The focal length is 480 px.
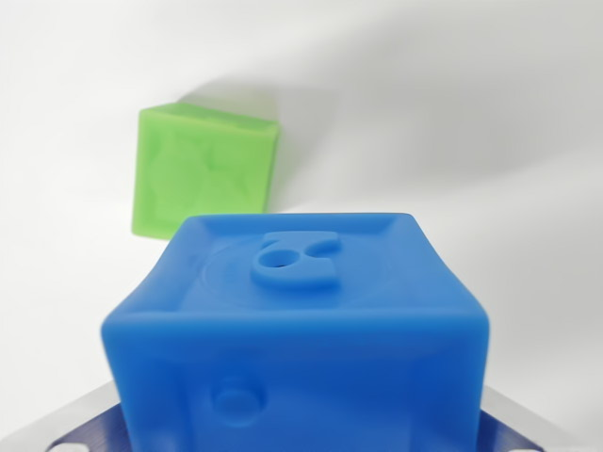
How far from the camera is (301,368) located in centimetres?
7.1

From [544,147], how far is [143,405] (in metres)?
0.24

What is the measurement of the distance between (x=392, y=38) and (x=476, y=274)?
134 mm

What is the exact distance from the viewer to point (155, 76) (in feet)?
0.78

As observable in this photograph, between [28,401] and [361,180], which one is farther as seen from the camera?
[28,401]

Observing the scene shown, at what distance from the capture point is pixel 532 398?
0.29 meters

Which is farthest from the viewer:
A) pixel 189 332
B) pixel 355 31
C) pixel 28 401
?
pixel 28 401

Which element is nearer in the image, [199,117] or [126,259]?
[199,117]

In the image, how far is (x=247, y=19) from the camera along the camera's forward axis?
229 mm

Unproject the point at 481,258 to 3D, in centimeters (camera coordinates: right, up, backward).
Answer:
(9.5, -1.7, -26.4)

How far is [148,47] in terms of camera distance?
23.3cm

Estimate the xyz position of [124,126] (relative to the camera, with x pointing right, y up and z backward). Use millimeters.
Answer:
(-94, 51, -244)

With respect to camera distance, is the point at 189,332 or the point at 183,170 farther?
the point at 183,170

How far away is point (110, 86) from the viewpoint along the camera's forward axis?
0.782 ft

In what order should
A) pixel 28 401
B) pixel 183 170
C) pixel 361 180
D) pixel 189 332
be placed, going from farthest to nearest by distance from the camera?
pixel 28 401
pixel 361 180
pixel 183 170
pixel 189 332

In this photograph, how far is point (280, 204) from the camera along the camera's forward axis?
25.6 cm

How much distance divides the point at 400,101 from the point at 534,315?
0.14m

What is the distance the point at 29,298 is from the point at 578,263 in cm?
30.8

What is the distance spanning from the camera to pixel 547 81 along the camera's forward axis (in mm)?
236

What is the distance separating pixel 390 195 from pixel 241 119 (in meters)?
0.09

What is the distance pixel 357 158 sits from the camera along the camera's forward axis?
0.25 meters

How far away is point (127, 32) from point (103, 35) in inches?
0.48

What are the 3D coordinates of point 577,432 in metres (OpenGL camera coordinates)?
(0.167, -0.128, -0.298)
